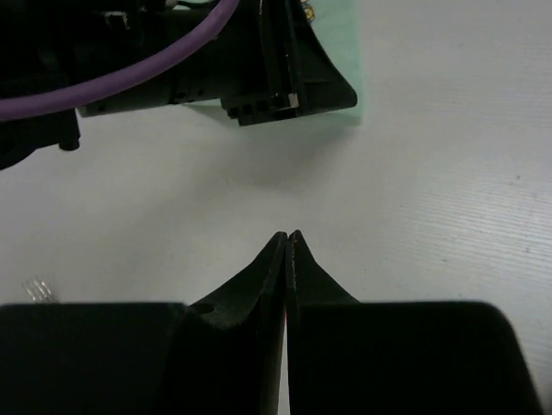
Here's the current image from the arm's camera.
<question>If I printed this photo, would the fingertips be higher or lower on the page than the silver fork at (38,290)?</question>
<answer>Higher.</answer>
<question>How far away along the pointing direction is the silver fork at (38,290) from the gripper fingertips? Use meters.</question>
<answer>0.097 m.</answer>
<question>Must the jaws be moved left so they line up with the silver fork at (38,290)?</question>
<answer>Yep.</answer>
